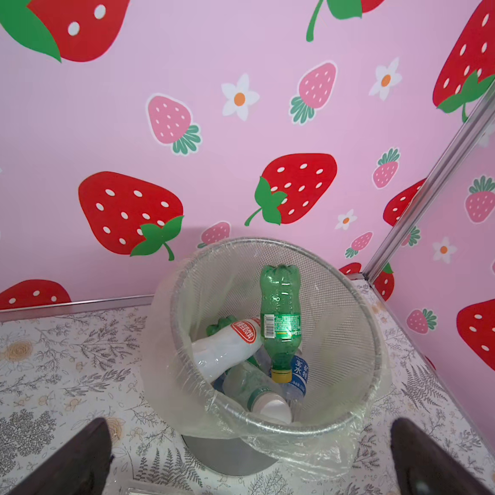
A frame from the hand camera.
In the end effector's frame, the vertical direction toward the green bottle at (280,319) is down.
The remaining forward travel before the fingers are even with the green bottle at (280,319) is 28 centimeters.
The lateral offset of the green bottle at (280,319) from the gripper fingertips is 4 centimeters right.
